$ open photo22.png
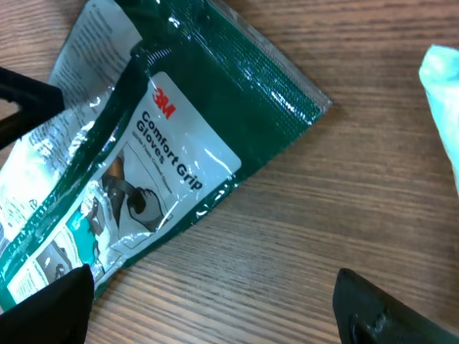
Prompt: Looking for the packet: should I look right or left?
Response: Left

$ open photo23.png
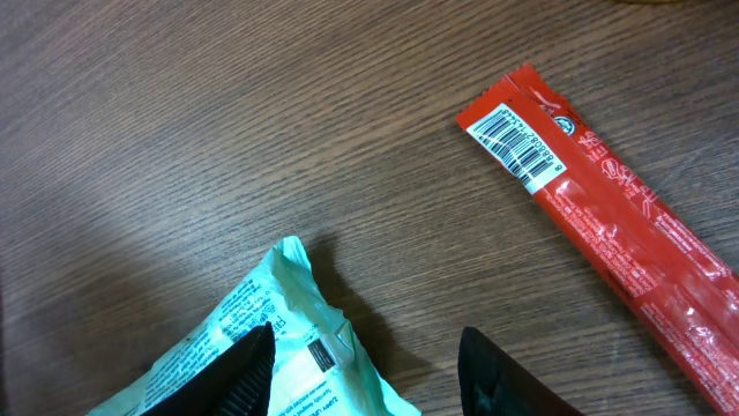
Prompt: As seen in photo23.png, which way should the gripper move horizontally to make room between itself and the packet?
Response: Left

